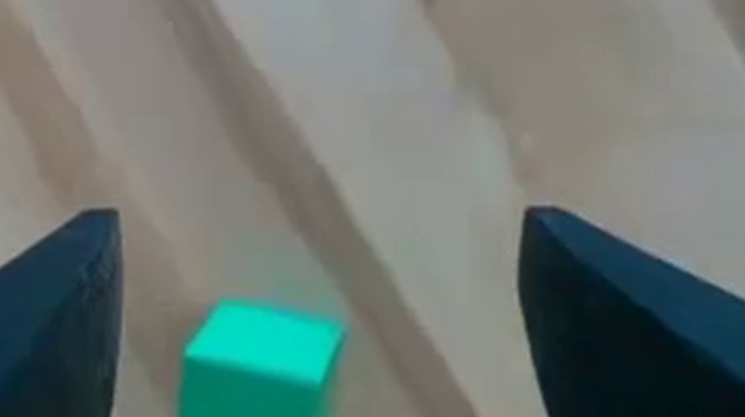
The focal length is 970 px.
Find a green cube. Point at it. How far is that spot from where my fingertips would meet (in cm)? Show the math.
Where the fingertips would meet: pixel (334, 247), depth ≈ 10.9 cm
Green cube: pixel (254, 397), depth ≈ 20.1 cm
Forward = object depth − fingertip depth = 20.1 − 10.9 = 9.2 cm
Right of the fingertips ≈ -0.8 cm
Down from the fingertips ≈ 4.7 cm
Distance = √(forward² + right² + down²) = √(9.2² + (-0.8)² + 4.7²) = 10.4 cm
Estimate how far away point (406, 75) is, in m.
0.21
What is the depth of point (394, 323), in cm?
22.2
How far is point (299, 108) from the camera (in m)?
0.22
